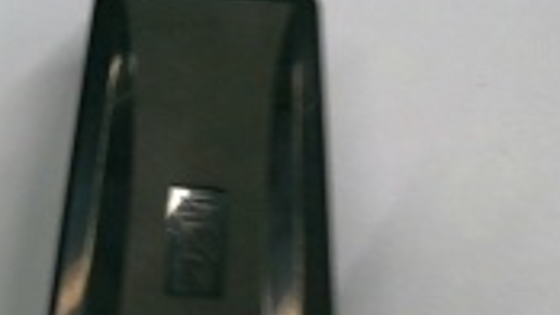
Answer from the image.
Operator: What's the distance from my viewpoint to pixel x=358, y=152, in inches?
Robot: about 6.8 in
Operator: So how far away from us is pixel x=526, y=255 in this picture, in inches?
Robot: about 6.5 in
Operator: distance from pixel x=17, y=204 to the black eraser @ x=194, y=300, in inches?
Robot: about 2.3 in
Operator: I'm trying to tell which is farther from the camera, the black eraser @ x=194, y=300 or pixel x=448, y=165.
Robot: pixel x=448, y=165
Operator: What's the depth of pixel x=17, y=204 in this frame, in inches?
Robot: about 6.0 in
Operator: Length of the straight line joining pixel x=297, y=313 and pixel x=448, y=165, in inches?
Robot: about 2.8 in
